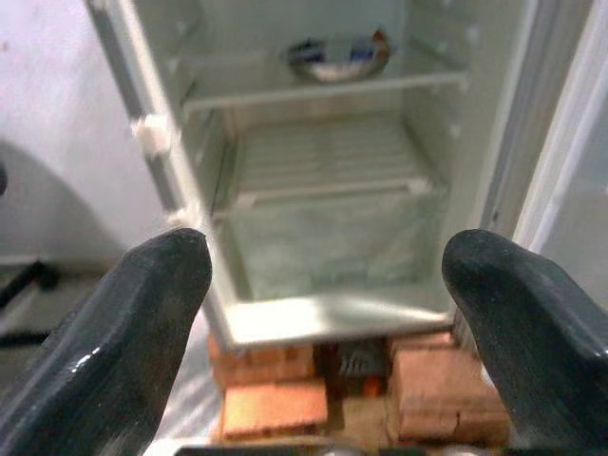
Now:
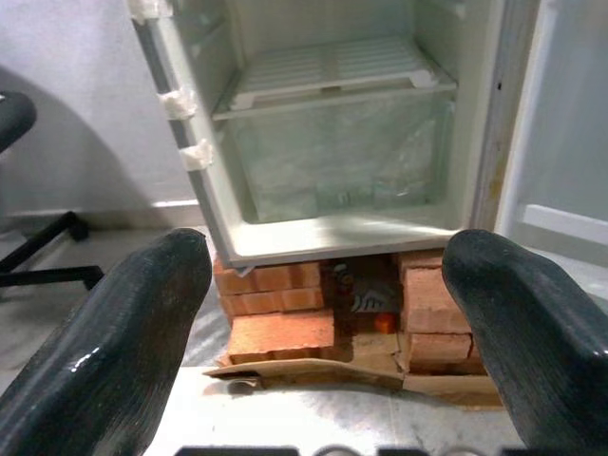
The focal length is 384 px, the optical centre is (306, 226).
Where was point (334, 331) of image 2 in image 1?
[327, 400]
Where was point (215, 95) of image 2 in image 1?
[212, 187]
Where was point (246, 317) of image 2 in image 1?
[239, 389]
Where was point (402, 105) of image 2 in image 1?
[398, 205]
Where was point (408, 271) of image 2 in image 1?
[400, 351]
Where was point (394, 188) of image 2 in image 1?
[385, 269]
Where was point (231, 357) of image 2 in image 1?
[226, 433]
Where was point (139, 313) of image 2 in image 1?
on the gripper
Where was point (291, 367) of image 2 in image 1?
[286, 441]
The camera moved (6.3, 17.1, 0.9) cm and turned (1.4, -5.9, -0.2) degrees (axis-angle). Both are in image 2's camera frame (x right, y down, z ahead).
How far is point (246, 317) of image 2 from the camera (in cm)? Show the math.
In image 1: (239, 389)
Lens distortion: small
Without the rotation = (239, 389) rotated by (-1.4, 5.9, 0.2) degrees = (278, 398)
Shift in y = 398 - 317 = 81 px
Pixels from centre = 398 - 226 = 172 px
Depth = (focal length * move down - pixels from centre * move ahead) / shift = (384 * 17.1 - 172 * 0.9) / 81 = (6566.4 - 154.8) / 81 = 6411.6 / 81 = 79.2 cm
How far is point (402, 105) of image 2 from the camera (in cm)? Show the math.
In image 1: (398, 205)
Lens distortion: small
Without the rotation = (398, 205) rotated by (-1.4, 5.9, 0.2) degrees = (441, 214)
Shift in y = 214 - 105 = 109 px
Pixels from centre = 214 - 226 = -12 px
Depth = (focal length * move down - pixels from centre * move ahead) / shift = (384 * 17.1 - (-12) * 0.9) / 109 = (6566.4 - (-10.8)) / 109 = 6577.2 / 109 = 60.3 cm
